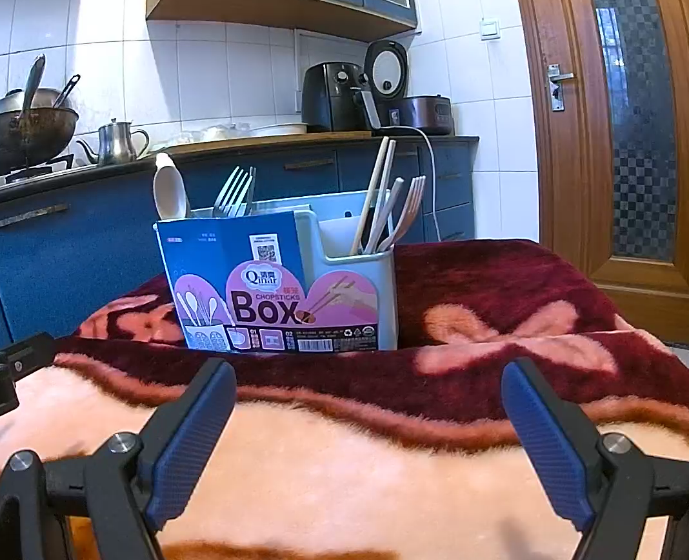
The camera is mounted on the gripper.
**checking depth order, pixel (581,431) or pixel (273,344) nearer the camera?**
Pixel (581,431).

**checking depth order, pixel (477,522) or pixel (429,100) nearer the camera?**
Pixel (477,522).

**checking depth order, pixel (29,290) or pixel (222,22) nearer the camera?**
Pixel (29,290).

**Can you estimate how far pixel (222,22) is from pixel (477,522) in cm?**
Approximately 155 cm.

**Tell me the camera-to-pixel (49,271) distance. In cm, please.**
Approximately 56 cm.

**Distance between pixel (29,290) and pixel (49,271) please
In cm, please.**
Approximately 5 cm.

